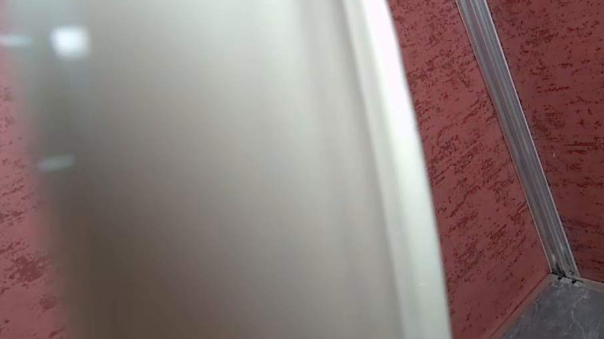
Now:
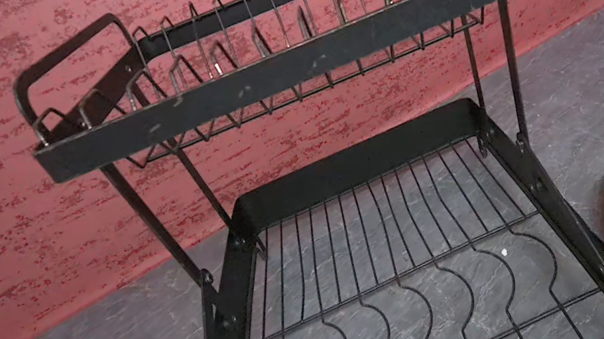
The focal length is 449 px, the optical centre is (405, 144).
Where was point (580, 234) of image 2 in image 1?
out of view
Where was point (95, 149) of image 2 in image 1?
out of view
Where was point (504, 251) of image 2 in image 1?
out of view
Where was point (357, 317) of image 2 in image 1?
out of view
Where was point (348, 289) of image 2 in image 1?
out of view
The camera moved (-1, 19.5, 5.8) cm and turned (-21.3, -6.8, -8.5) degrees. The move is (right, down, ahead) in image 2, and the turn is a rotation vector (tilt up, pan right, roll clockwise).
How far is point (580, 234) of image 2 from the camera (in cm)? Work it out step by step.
In image 1: out of view, so can't triangulate
Depth by eye ≈ 32.2 cm
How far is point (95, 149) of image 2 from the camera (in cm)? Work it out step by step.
In image 1: out of view, so can't triangulate
Depth by eye ≈ 21.8 cm
